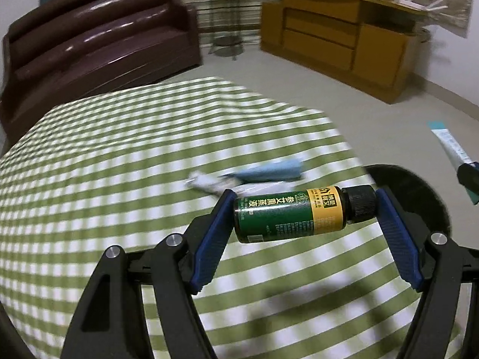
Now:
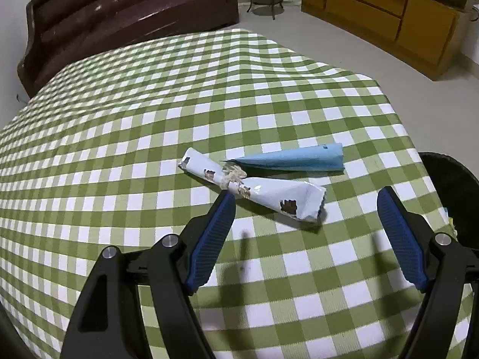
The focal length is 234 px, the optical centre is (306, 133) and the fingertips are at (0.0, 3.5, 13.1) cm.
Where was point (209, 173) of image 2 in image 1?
[211, 185]
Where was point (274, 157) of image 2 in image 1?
[256, 171]
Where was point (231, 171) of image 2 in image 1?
[230, 181]
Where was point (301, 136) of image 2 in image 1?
[272, 157]
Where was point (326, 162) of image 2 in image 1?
[290, 171]
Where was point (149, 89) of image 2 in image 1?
[147, 130]
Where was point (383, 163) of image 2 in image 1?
[331, 170]
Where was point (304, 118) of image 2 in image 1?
[273, 144]
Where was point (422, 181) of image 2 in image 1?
[362, 179]
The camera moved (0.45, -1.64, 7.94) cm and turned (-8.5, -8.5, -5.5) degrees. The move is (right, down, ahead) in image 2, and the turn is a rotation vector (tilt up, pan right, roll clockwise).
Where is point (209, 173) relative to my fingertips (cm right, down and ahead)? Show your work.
Match in image 1: (211, 185)
Lens distortion: small
With the camera's turn undone = (211, 185) rotated by (8.5, 8.5, 5.5) degrees = (248, 141)
Shift in x = 248 − 209 = 39 px
Pixels from centre = 248 − 306 = -58 px
Depth = (focal length × move right − pixels from centre × move ahead) ÷ shift = (234 × 0.45 − (-58) × 7.94) ÷ 39 = (105.3 − (-460.52)) ÷ 39 = 565.82 ÷ 39 = 14.5 cm
Right of the camera ≈ -6.5 cm
Down from the camera ≈ 2.6 cm
From the fingertips = (right, down, depth) − fingertips = (-6.5, 2.6, 14.5) − (0.0, 3.5, 13.1) = (-6.5, -0.9, 1.4) cm
Would closing now pinch that exact spot? no
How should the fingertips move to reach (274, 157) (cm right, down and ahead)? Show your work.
Match in image 1: (256, 171)
Lens distortion: small
With the camera's turn undone = (256, 171) rotated by (8.5, 8.5, 5.5) degrees = (290, 132)
Shift in y = 132 − 157 = -25 px
Pixels from centre = 132 − 133 = -1 px
Depth = (focal length × move down − pixels from centre × move ahead) ÷ shift = (234 × (-1.64) − (-1) × 7.94) ÷ (-25) = (-383.76 − (-7.94)) ÷ (-25) = -375.82 ÷ (-25) = 15.0 cm
Right of the camera = (x − centre x) × depth ÷ focal length = (274 − 306) × 15.0 ÷ 234 = -2.1 cm
Down from the camera = (y − centre y) × depth ÷ focal length = (157 − 133) × 15.0 ÷ 234 = 1.5 cm
From the fingertips = (right, down, depth) − fingertips = (-2.1, 1.5, 15.0) − (0.0, 3.5, 13.1) = (-2.1, -2.0, 1.9) cm
Would closing now pinch that exact spot? no
